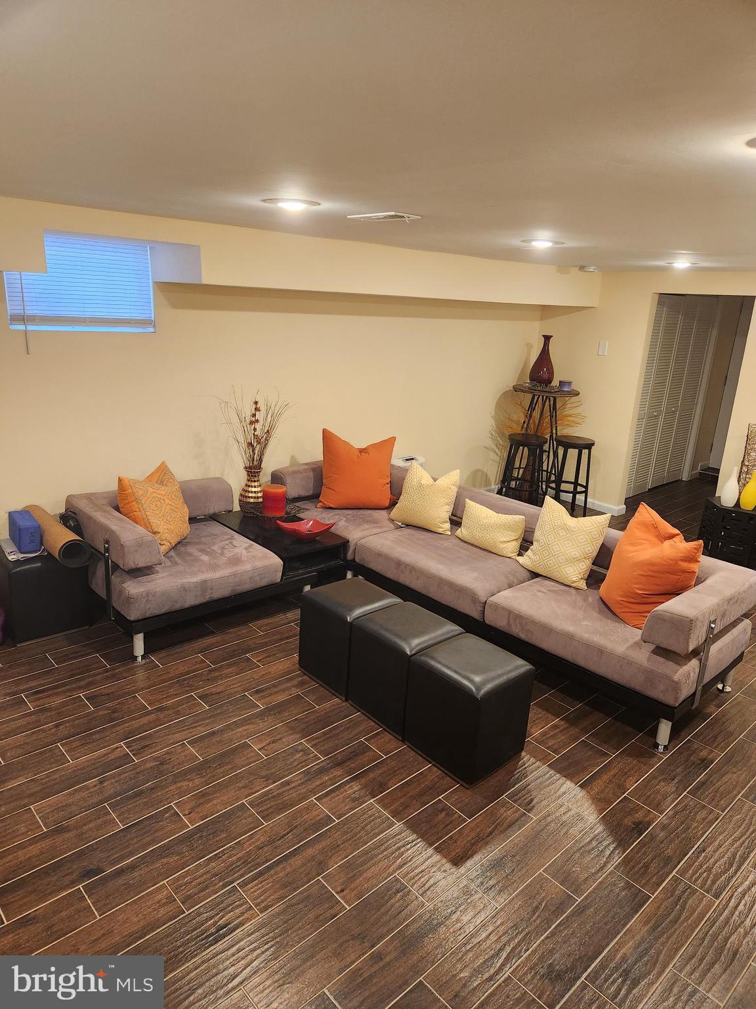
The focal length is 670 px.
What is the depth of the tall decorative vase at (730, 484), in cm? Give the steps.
Edges: (735, 467), (727, 507)
Actual span ≈ 32.5 cm
Apparent span = √((735 − 727)² + (507 − 467)²) = 41 px
Depth = focal length × actual span / apparent span = 670 × 32.5 / 41 = 531.1 cm
